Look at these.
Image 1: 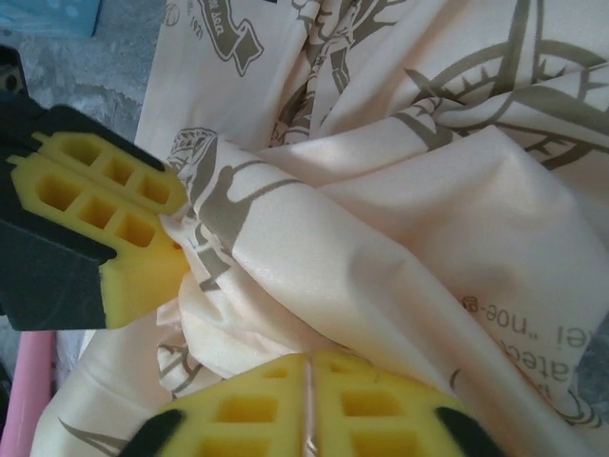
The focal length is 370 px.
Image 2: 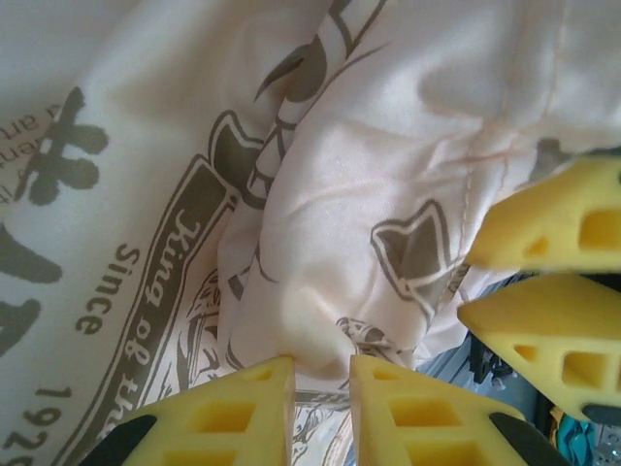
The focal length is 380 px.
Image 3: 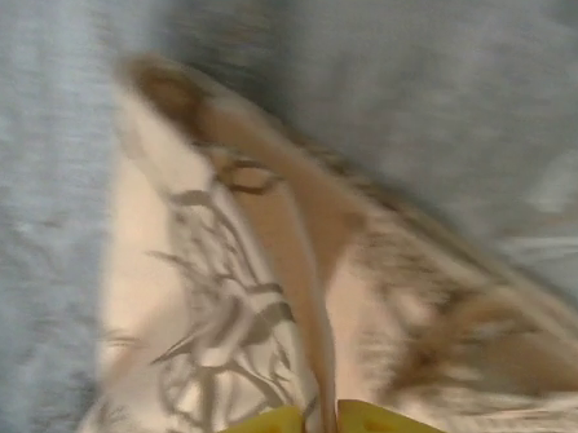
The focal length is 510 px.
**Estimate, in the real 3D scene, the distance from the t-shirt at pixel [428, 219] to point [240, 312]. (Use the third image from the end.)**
5.2 cm

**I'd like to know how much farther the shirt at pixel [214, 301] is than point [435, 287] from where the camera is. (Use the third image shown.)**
4.9 cm

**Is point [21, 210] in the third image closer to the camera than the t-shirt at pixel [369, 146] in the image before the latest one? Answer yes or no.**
no

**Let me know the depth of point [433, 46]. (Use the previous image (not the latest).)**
6.9 cm

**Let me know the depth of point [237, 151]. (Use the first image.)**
9.6 cm

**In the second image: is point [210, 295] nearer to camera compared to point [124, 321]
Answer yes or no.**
no

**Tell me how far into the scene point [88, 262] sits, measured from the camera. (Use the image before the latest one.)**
7.7 cm

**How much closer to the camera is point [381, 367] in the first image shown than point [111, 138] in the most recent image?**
10.6 cm

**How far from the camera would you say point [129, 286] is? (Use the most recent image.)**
19.9 cm

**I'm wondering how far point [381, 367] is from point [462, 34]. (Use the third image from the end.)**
9.8 cm

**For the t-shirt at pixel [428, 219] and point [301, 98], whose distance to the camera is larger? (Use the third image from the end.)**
point [301, 98]

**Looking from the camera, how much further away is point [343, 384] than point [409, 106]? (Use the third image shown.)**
3.9 cm

